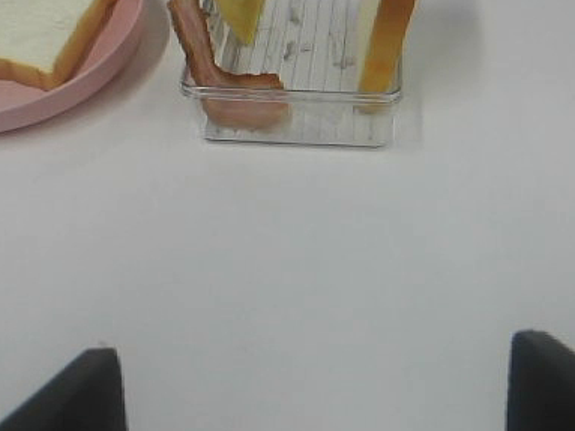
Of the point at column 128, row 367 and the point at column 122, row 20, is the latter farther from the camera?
Yes.
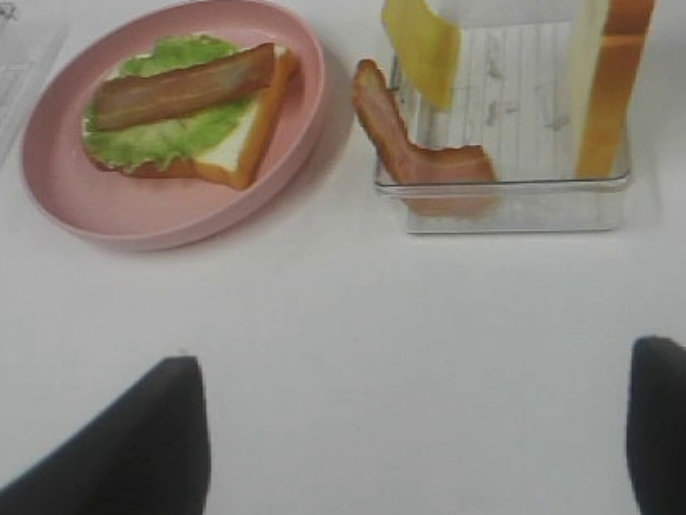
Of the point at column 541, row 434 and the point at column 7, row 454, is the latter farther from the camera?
Yes.
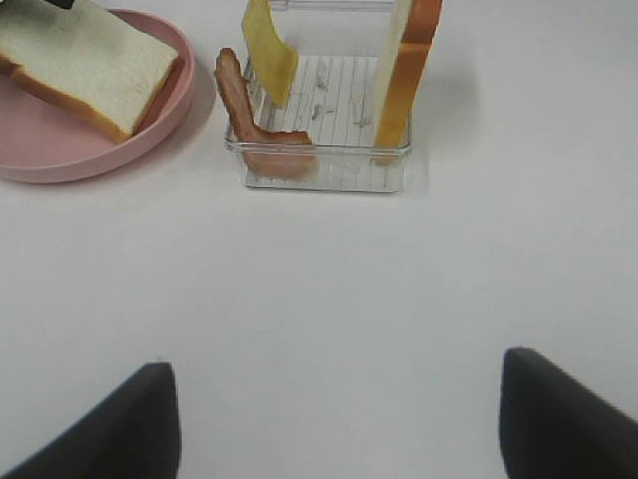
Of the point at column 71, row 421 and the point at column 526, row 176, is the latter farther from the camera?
Yes.
